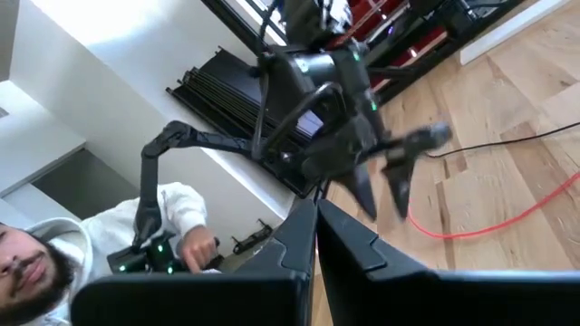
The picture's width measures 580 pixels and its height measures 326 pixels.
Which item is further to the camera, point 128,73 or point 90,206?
point 90,206

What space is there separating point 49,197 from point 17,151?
38.4 cm

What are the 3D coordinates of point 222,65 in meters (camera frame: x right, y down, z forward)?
(-0.500, -0.728, 2.167)

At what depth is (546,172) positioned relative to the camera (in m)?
0.267

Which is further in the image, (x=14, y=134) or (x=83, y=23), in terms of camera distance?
(x=14, y=134)

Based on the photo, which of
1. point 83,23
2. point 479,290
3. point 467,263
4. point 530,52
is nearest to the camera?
point 479,290

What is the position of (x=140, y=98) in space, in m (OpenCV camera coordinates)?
(-0.997, -0.437, 1.939)

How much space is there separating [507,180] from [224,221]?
240.6cm

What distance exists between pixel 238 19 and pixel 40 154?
2230 mm

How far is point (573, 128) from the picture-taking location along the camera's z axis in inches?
10.95

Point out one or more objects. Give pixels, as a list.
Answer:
- person [54, 254]

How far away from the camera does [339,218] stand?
8.5cm

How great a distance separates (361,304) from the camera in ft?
0.197

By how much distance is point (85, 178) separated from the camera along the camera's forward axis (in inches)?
91.01

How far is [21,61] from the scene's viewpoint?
2012 mm

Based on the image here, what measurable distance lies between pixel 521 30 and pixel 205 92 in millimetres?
1920

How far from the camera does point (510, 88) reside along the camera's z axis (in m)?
0.390

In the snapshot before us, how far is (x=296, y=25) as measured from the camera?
323 mm
